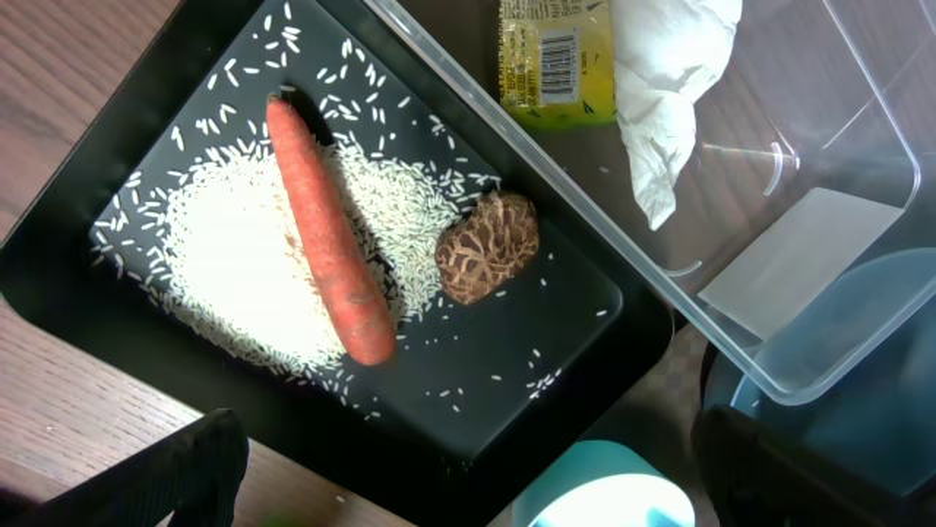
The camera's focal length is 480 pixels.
1. Tell me the up/down offset of the light-blue cup relative to the end effector's line of sight in the wrist image. Use millimetres.
down by 157
2. Robot, how far forward along the approach axis is the black tray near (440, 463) from your fingertips (millimetres)?
149
3. What is the forward (approach-axis) distance from the jaw tips to the light-blue cup (millimetres)?
111
4. For the gripper to line up with the black tray, what vertical move in the gripper's own frame is needed (millimetres)?
down by 179
5. How far away is the carrot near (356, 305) from the hand's fingertips (millimetres)?
145
6. In which direction and by how much should the end effector translate sideways to align with the black tray (millimetres)?
left by 19
7. To grab the light-blue cup, do I steer left or right?
right
